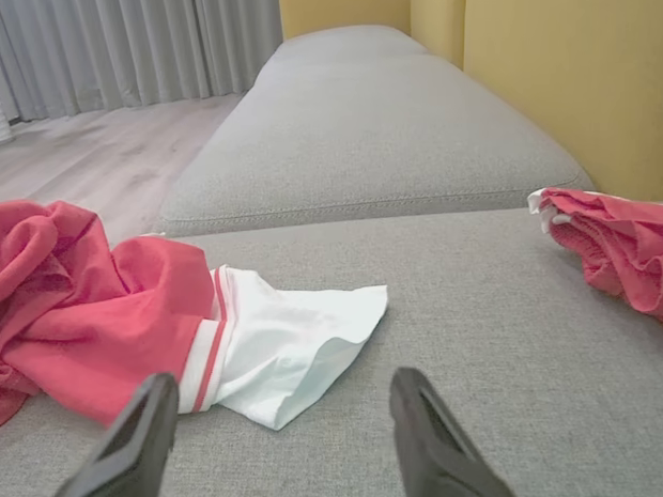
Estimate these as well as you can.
1. In this image, is the point at (65, 377) over 50 centimetres away from the camera?
no
2. Which would the camera see as farther away: the point at (313, 161) or the garment at (50, 313)?
the point at (313, 161)
3. What distance is the point at (158, 70) from the camera at? [cm]
369.3 centimetres from the camera.
4. Please give distance of the garment at (50, 313) from the point at (375, 399). [cm]
~17.5 centimetres
5. Give me the direct distance from the point at (625, 407) to the point at (158, 70). [cm]
Looks like 390.0 centimetres.
